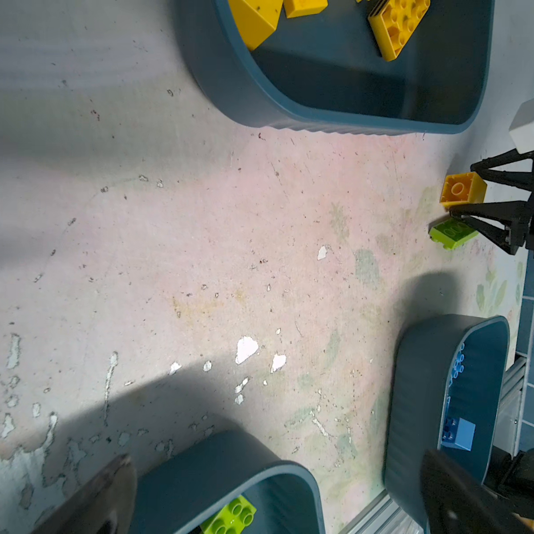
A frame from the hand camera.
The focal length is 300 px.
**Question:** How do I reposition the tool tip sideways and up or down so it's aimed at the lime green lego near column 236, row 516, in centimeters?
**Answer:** left 2.9 and down 15.2

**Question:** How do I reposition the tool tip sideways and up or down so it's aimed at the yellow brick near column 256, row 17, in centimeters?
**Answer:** left 0.9 and up 13.7

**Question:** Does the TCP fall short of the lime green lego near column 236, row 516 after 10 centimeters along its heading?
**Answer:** no

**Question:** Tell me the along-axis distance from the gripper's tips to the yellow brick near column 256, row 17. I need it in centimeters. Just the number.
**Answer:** 14.4

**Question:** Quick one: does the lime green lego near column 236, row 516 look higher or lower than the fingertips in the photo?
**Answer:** lower

